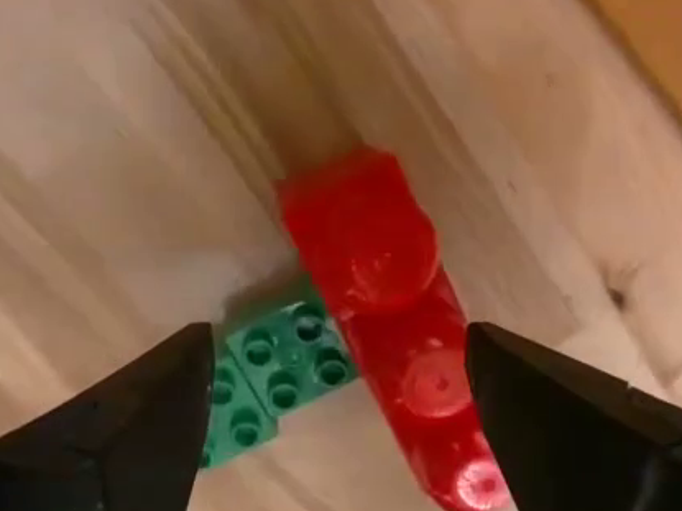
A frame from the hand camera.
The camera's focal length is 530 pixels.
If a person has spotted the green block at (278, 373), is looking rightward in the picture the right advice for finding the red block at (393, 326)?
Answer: yes
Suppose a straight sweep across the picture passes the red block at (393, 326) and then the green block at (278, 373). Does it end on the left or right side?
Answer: left
